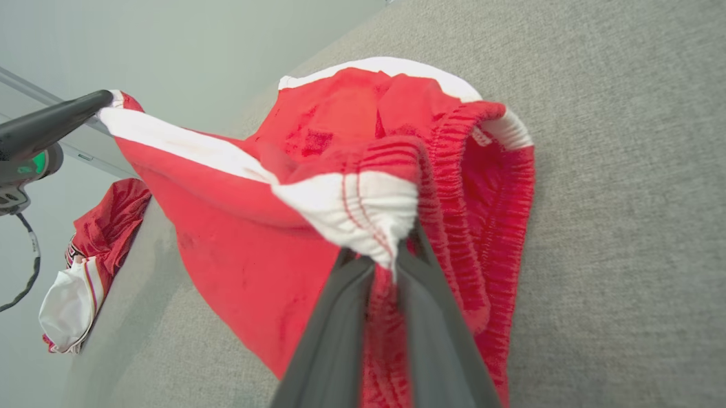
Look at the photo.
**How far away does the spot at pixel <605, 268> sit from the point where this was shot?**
11.6 cm

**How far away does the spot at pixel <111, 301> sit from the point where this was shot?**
48.2 cm

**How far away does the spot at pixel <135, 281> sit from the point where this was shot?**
43.5 cm

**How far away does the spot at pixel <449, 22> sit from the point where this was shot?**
23.4 cm

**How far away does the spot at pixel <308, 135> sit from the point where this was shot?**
24.3 cm

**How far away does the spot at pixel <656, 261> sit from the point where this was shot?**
10.7 cm

